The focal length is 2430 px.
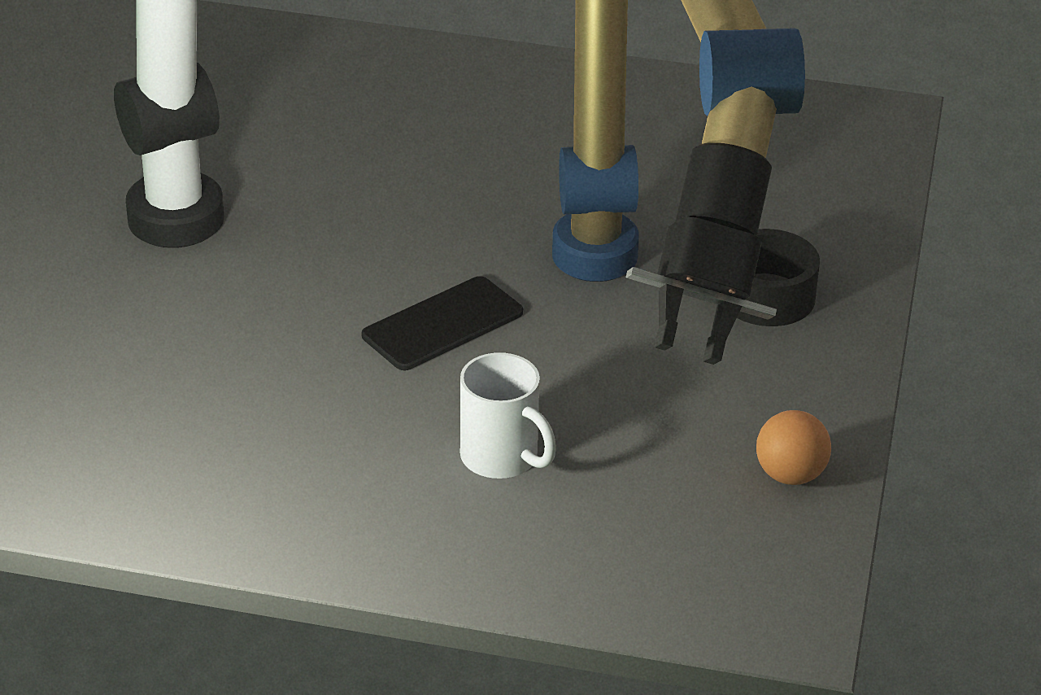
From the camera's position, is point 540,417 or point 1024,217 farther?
point 1024,217

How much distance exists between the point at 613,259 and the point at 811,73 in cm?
215.5

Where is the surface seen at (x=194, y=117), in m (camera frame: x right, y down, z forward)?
(-0.318, -0.225, 2.378)

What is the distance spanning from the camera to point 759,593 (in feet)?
6.813

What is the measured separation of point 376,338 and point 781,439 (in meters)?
0.421

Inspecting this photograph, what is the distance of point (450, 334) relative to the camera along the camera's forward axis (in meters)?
2.335

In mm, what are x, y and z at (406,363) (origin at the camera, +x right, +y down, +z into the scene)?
(-108, 15, 2299)

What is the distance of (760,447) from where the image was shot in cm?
216.3

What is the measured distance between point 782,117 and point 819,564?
2.315 feet

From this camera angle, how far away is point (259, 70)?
271.5 centimetres

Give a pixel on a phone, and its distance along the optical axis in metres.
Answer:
(442, 323), 2.348 metres

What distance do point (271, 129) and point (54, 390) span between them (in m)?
0.474

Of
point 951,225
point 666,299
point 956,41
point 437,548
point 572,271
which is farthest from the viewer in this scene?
point 956,41

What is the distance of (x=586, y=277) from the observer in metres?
2.411

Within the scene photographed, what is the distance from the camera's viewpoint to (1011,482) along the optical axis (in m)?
3.592

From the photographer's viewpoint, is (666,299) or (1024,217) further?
(1024,217)

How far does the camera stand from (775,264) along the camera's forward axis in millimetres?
2425

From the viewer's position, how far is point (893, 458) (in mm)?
3629

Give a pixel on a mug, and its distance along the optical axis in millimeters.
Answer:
(502, 417), 2141 millimeters
